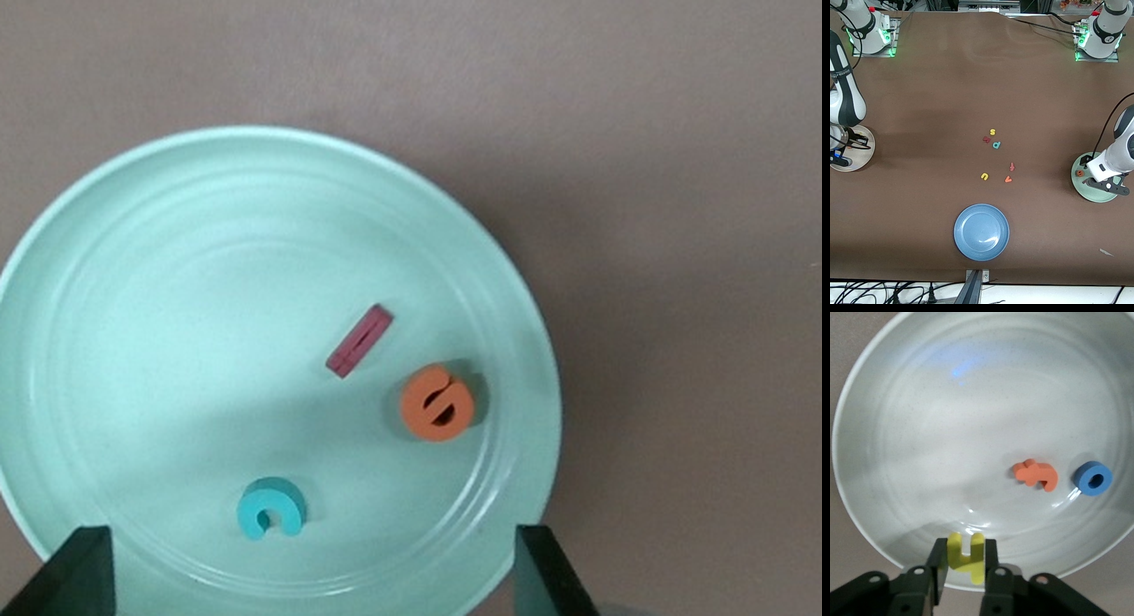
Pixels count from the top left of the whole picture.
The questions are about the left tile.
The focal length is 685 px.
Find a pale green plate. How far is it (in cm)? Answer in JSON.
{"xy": [106, 294], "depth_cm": 23.8}
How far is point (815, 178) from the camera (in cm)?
22.8
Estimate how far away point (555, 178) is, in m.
0.232
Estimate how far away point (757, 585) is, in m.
0.260
